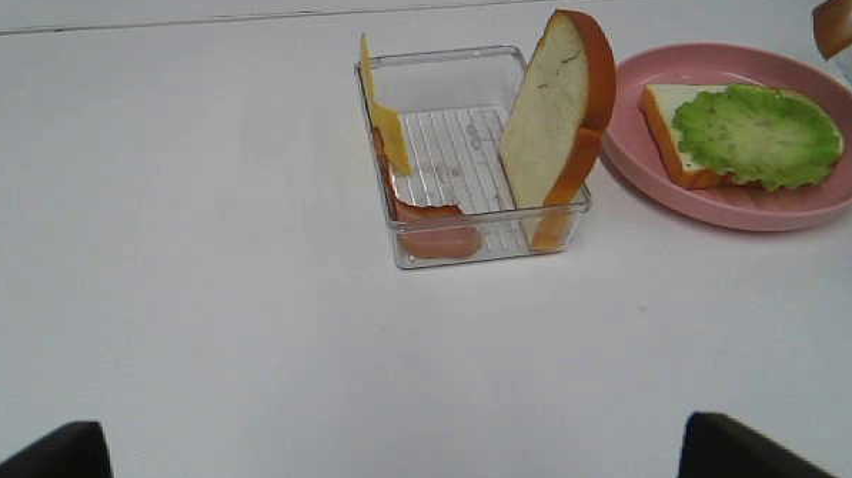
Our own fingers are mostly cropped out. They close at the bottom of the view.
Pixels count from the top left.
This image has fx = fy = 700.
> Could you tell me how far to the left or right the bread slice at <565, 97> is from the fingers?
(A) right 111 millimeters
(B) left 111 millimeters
(A) right 111 millimeters
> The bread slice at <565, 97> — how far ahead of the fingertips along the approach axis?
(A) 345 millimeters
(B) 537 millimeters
(A) 345 millimeters
